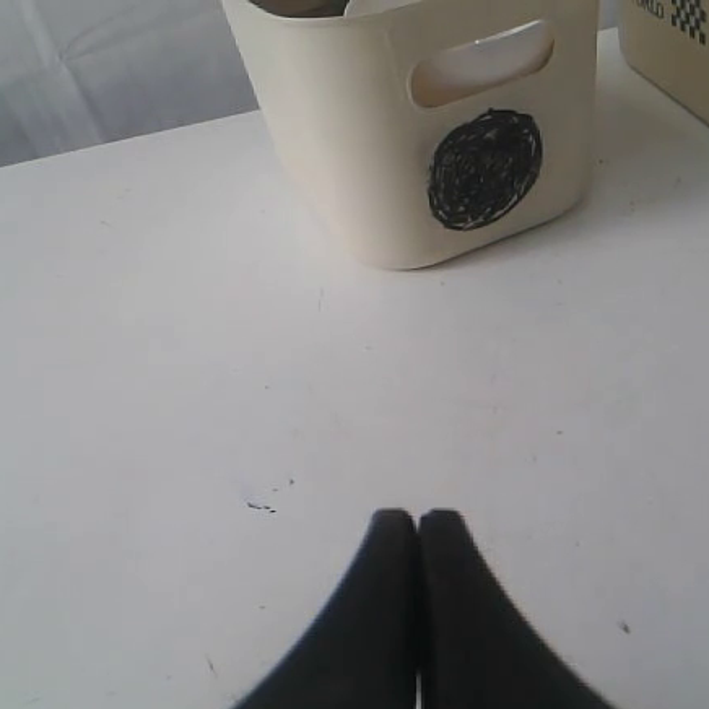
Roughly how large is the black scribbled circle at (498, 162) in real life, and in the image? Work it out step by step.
True size ≈ 6.8 cm
Edge pixels: (429, 199), (540, 141)
Size in the image = √((540 - 429)² + (199 - 141)²) = 125 px
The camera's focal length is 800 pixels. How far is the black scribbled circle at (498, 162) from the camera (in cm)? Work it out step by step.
Depth = focal length · true size / size in the image = 800 · 6.8 / 125 = 43.5 cm
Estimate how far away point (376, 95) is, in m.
0.381
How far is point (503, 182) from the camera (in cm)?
44.2
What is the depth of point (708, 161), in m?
0.508
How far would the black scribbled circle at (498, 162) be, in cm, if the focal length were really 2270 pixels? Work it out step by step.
Depth = focal length · true size / size in the image = 2270 · 6.8 / 125 = 123.5 cm
